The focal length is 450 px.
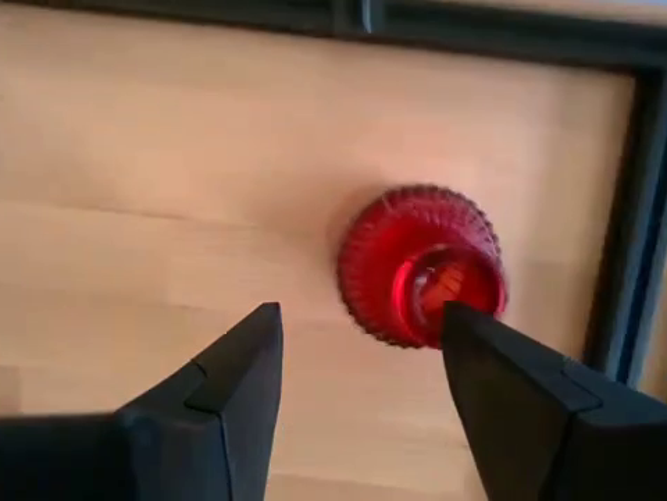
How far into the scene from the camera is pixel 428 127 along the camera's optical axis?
0.244 meters

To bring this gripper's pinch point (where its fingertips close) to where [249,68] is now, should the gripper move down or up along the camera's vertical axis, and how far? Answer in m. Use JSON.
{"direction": "up", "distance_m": 0.114}

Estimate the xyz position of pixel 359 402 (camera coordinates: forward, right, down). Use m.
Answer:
(0.262, 0.014, 0.088)

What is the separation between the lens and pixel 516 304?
10.19 inches

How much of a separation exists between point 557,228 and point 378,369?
0.127m

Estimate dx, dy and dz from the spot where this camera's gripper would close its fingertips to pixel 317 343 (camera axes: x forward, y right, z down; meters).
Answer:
(0.147, -0.015, 0.034)

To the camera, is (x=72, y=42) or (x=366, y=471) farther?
(x=366, y=471)

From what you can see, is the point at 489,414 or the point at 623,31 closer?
the point at 489,414

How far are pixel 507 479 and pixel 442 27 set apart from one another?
0.212m

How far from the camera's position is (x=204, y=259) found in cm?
24.8

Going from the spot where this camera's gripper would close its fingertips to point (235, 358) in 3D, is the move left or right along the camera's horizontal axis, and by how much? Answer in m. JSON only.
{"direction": "left", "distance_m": 0.022}

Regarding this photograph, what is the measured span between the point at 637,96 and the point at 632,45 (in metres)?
0.028

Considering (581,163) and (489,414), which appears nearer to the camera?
(489,414)

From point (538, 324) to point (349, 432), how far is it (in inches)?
4.90

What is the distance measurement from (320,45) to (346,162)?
6.2 centimetres

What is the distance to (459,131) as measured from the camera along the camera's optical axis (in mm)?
245

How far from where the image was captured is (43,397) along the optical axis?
0.253 metres

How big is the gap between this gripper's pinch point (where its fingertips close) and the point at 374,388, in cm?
16.5

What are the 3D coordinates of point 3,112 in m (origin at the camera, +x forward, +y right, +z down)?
(0.233, -0.178, -0.074)

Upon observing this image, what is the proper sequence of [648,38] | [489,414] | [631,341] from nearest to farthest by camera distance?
[489,414] → [648,38] → [631,341]

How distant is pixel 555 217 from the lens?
0.831 ft

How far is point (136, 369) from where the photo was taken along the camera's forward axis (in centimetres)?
25.4

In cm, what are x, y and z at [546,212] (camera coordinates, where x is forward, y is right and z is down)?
(25.3, 11.7, -2.1)

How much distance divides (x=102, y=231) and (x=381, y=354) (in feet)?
0.559

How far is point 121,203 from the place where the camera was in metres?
0.242

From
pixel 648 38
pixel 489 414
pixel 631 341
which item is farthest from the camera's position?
pixel 631 341

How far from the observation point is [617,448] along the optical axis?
0.053 metres
